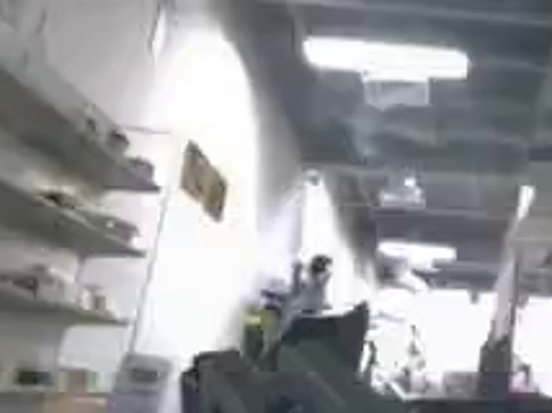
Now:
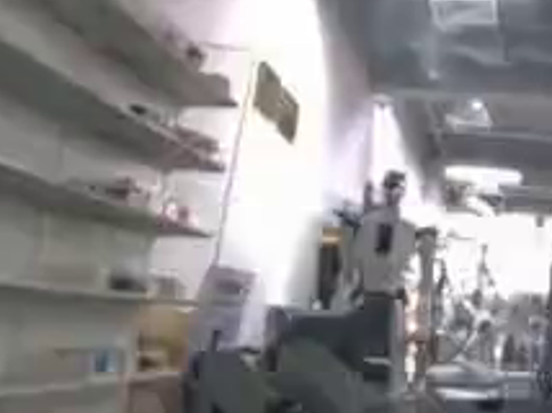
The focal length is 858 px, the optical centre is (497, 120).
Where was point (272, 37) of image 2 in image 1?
[200, 117]
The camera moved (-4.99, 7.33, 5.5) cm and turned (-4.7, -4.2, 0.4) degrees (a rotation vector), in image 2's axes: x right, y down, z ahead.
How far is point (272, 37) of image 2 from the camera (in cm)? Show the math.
Match in image 1: (200, 117)
Lens distortion: small
Corrected for the turn = (200, 117) rotated by (4.7, 4.2, -0.4) degrees = (268, 49)
Parallax in y = 49 - 37 = 12 px
Pixels from centre = 49 - 120 = -71 px
Depth = (focal length * move down - pixels from centre * move ahead) / parallax = (858 * 7.33 - (-71) * 5.5) / 12 = (6289.14 - (-390.5)) / 12 = 6679.64 / 12 = 556.6 cm
